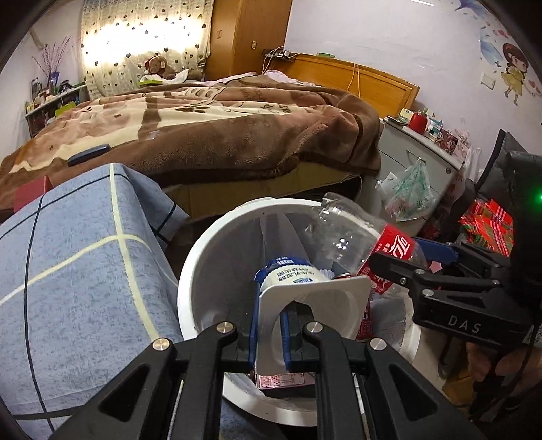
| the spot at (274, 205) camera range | 245 millimetres |
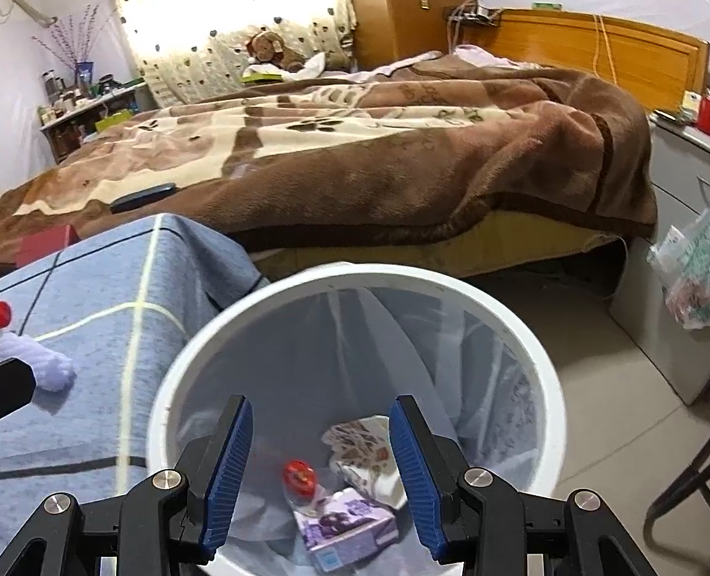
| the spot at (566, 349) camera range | 841 millimetres |
